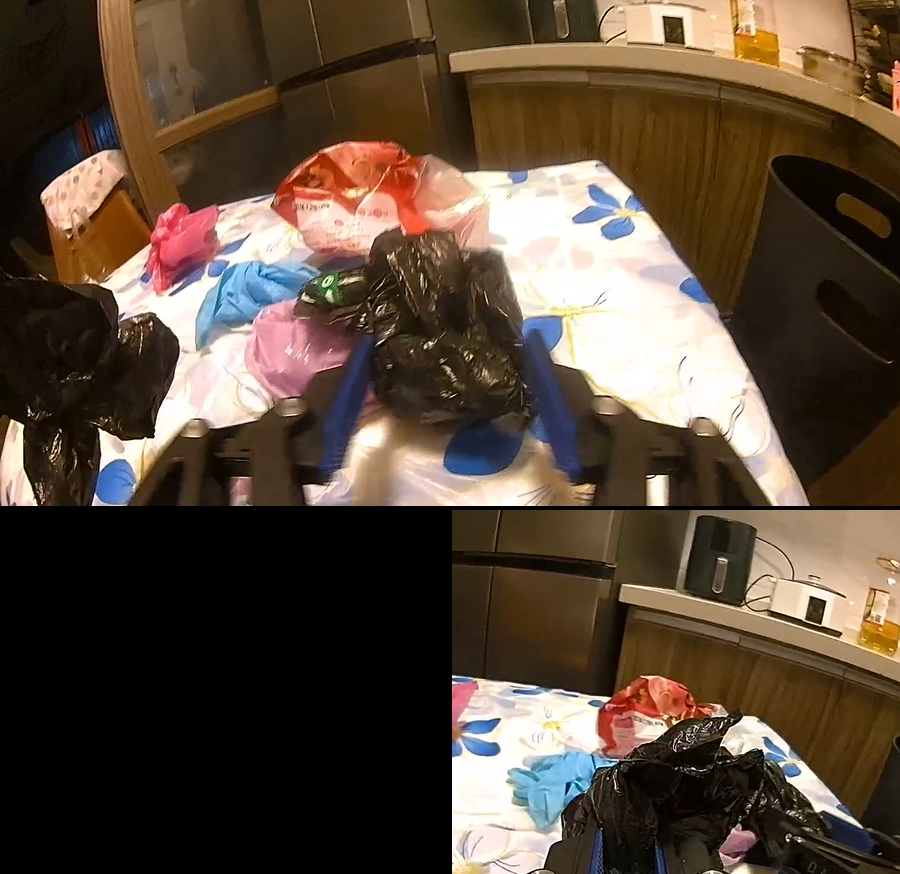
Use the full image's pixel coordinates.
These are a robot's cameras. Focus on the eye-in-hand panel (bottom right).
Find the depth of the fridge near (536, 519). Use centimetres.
86.0
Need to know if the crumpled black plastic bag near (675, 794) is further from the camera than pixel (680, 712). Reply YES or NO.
NO
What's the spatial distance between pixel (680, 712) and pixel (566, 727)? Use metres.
0.134
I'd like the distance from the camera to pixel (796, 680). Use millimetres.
930
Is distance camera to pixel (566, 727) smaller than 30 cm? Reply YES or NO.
NO
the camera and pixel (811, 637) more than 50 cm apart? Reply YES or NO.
YES
